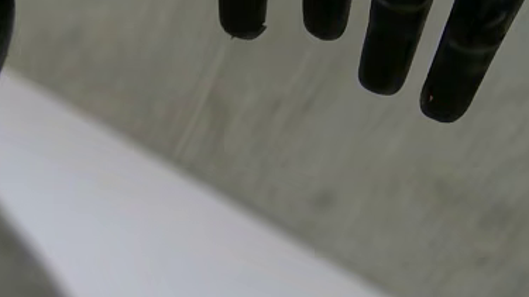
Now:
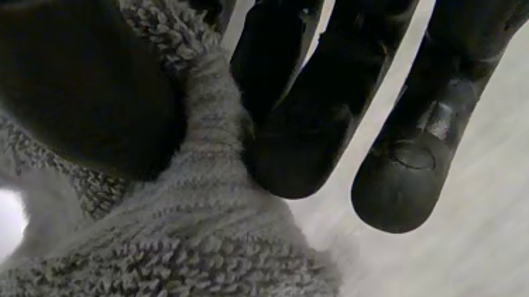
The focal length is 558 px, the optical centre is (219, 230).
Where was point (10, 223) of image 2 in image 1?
[175, 232]
